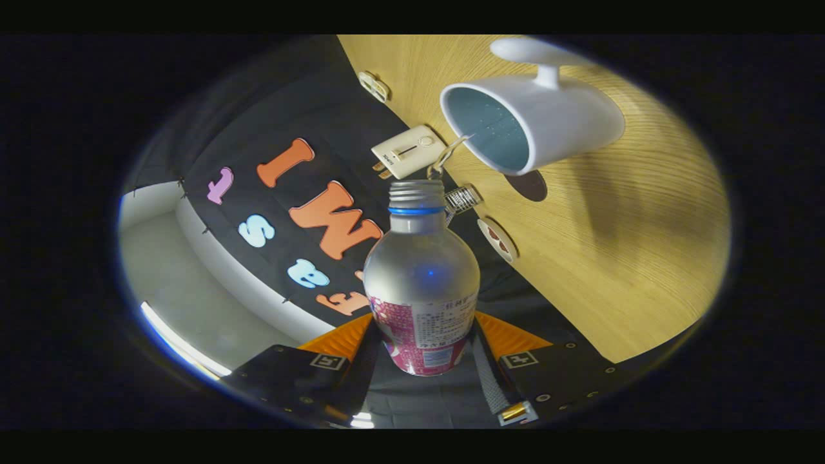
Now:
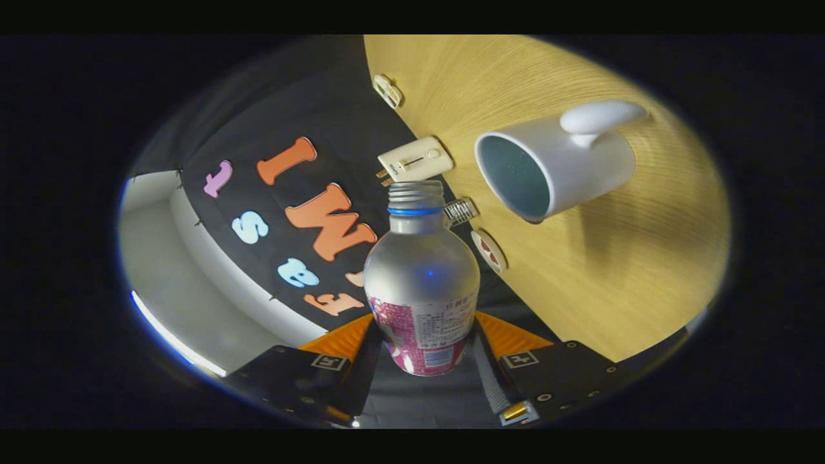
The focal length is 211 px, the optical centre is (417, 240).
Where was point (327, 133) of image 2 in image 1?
[322, 133]
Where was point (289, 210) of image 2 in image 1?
[292, 211]
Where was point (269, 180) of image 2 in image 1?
[270, 183]
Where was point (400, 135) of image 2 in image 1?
[394, 129]
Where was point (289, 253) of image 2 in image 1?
[297, 254]
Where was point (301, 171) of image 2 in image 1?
[301, 171]
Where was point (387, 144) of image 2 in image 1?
[381, 138]
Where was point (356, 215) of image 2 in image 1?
[359, 211]
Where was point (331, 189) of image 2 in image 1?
[332, 187]
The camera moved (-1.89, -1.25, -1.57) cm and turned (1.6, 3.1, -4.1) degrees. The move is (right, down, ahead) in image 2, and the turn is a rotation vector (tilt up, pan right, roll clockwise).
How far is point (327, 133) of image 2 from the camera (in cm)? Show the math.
Match in image 1: (322, 133)
Lens distortion: too large to triangulate
Estimated depth ≈ 70.0 cm
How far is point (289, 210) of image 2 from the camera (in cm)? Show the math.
Match in image 1: (292, 211)
Lens distortion: too large to triangulate
Estimated depth ≈ 83.8 cm
